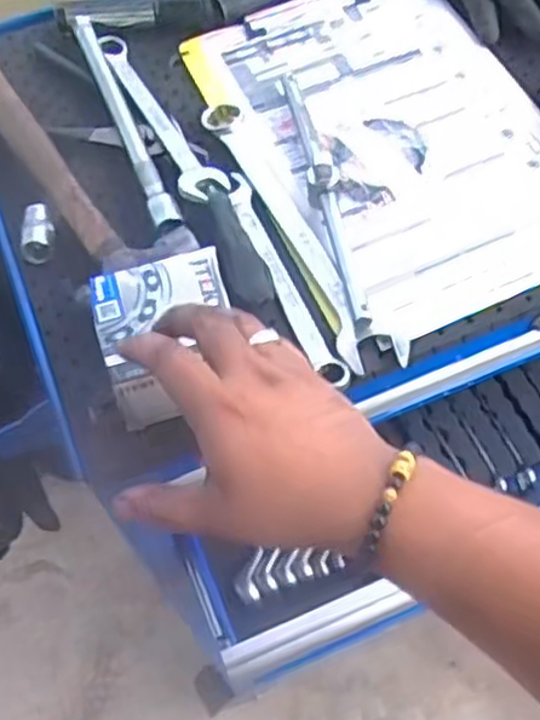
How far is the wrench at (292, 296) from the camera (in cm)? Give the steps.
Edge pixels: (231, 174), (346, 386)
Physical span across the view ≈ 17.0 cm
Span in the image = sqrt((346 - 231)^2 + (386 - 174)^2) = 241 px
Focal length ≈ 830 px
Depth = focal length * physical span / span in the image = 830 * 17.0 / 241 = 58.5 cm
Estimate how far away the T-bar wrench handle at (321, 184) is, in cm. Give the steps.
Edge pixels: (297, 83), (354, 321)
Physical span across the view ≈ 18.0 cm
Span in the image = sqrt((354 - 297)^2 + (321 - 83)^2) = 245 px
Depth = focal length * physical span / span in the image = 830 * 18.0 / 245 = 61.0 cm
